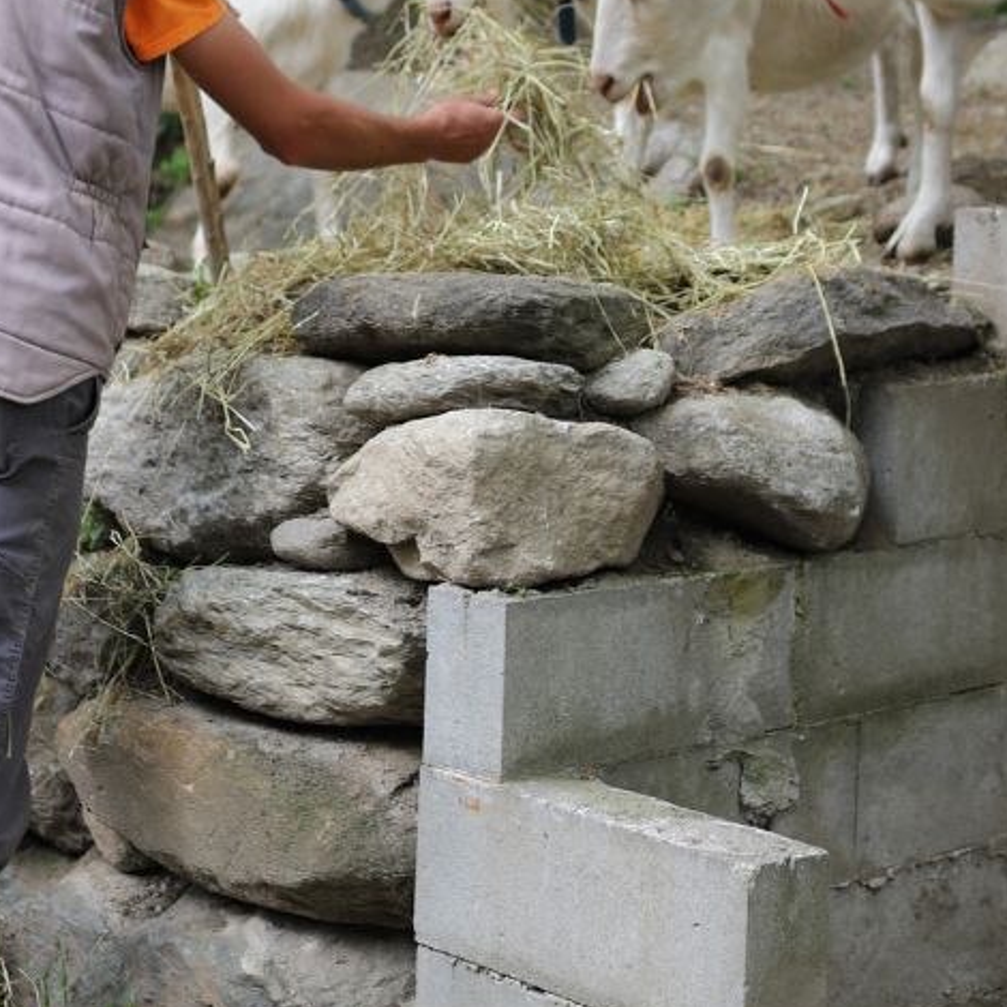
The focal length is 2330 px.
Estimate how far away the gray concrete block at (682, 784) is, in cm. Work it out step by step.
Endpoints: (602, 780), (738, 785)
Real size ≈ 23.6 cm
Size in the image = √((738 - 602)² + (785 - 780)²) = 136 px
Depth = focal length · real size / size in the image = 2330 · 23.6 / 136 = 404.3 cm
